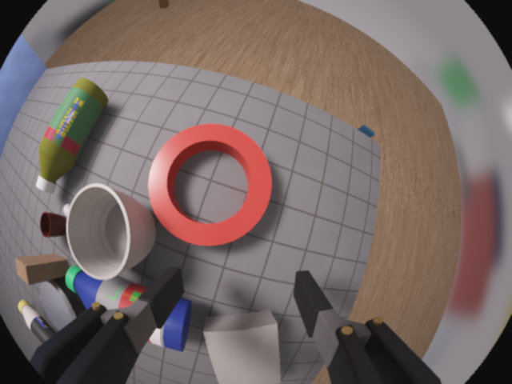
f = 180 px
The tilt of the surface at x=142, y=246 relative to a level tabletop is 87°.
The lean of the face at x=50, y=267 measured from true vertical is 0°.
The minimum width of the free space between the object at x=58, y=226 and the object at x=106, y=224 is 49 mm.
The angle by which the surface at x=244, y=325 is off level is 89°.
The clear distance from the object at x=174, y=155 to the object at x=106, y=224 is 9 mm.
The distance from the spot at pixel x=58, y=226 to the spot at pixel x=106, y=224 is 80 mm.
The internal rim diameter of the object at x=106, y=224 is 68 mm.
